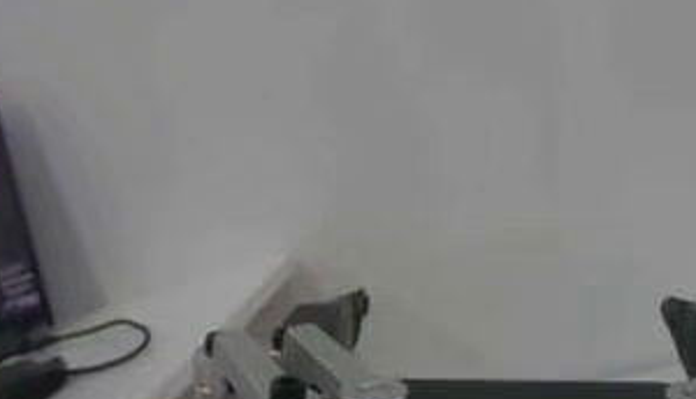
Query: Which is the far one, pixel column 56, row 52 or pixel column 660, row 117? Return JSON.
Result: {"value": "pixel column 56, row 52"}
Query: Give me the depth of pixel column 377, row 98. I need it in inches. Return JSON.
Result: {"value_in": 28.5}
Query: Are the camera and pixel column 277, row 186 separated by more than 20 inches? Return JSON.
Result: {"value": true}
Query: For this image, determine the depth of pixel column 560, row 133. I need it in inches. Return JSON.
Result: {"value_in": 26.8}
